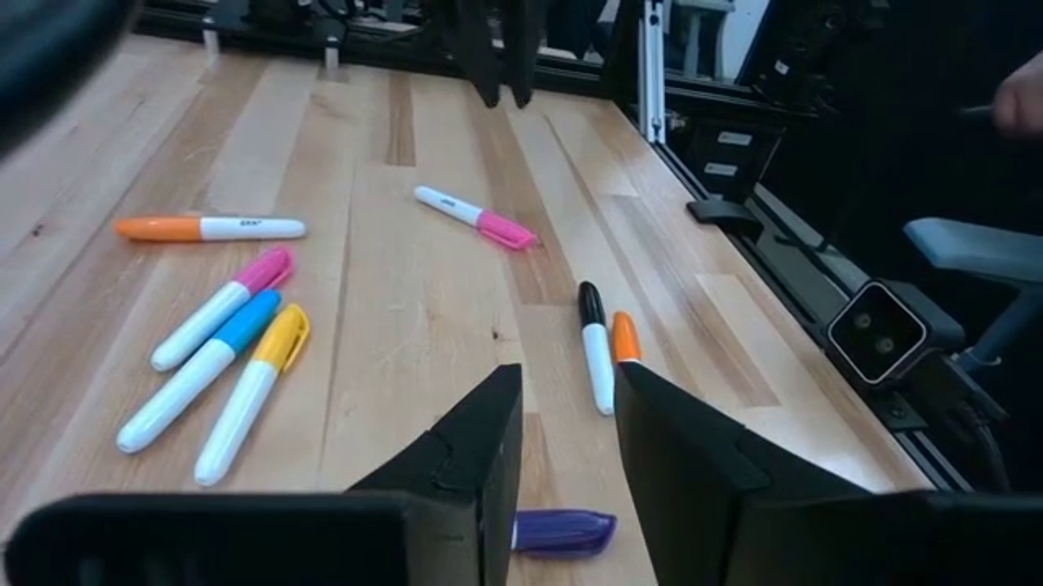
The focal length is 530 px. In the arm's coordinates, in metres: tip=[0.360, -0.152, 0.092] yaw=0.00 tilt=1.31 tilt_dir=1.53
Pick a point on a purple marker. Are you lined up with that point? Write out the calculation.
Purple marker: at (561, 533)
Where the gripper would land if it went straight down: below the picture
Offset right in the picture ~ 0.017 m
Offset up in the picture ~ 0.024 m
Picture right, in the arm's axes = (cos(yaw), sin(yaw)) = (cos(0.00), sin(0.00)) = (1.000, 0.000)
Picture up, in the arm's axes = (-sin(yaw), cos(yaw)) = (0.000, 1.000)
Move = offset right * picture right + offset up * picture up = 0.017 * (1.000, 0.000) + 0.024 * (0.000, 1.000) = (0.017, 0.024) m
Goal = tip + move = (0.360, -0.152) + (0.017, 0.024) = (0.377, -0.128) m
Distance to move = sqrt(0.017**2 + 0.024**2) = 0.029 m
Lined up (within 0.02 m)? 0.029 >= 0.02, so no
